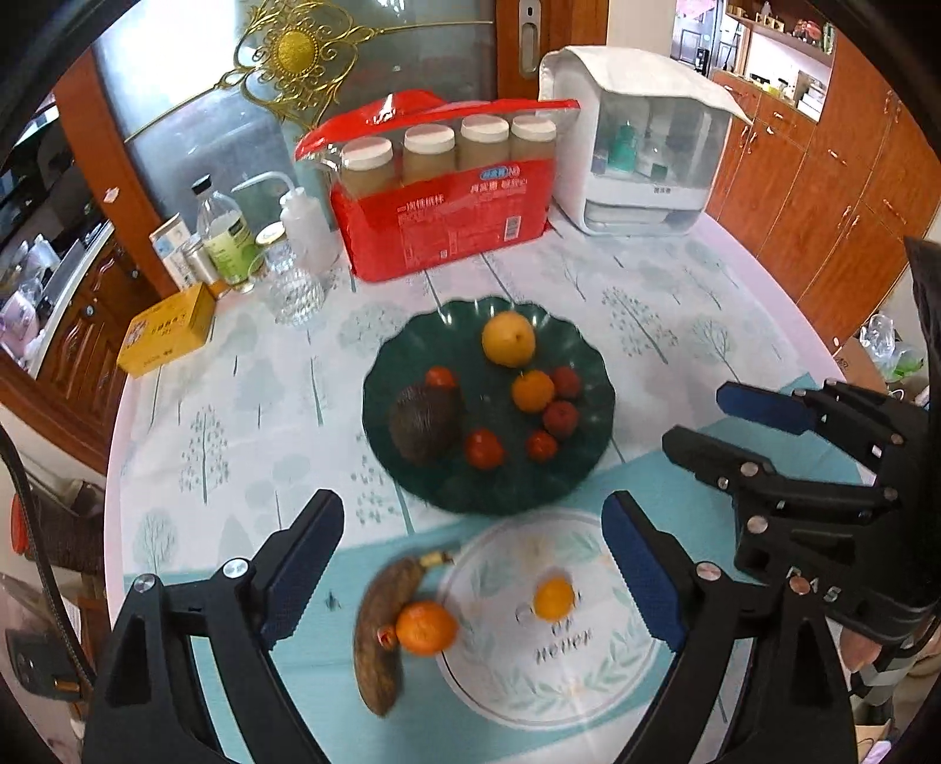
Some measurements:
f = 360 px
Taking min over x of the image's centre point and the yellow box @ (168, 329), which would be picked, the object or the centre?
(1) the object (2) the centre

1

If this photo were flipped upside down, would the banana appear above the avocado?
(1) no (2) yes

2

